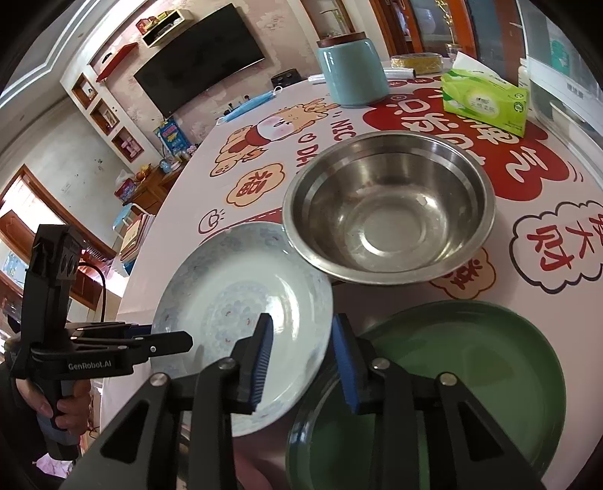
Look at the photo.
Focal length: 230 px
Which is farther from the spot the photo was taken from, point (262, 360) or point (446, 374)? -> point (262, 360)
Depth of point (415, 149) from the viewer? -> 6.5 inches
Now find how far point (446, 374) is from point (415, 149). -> 6.9 inches
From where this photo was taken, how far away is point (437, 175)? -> 6.2 inches
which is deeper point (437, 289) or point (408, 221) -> point (408, 221)
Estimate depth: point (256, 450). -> 4.8 inches
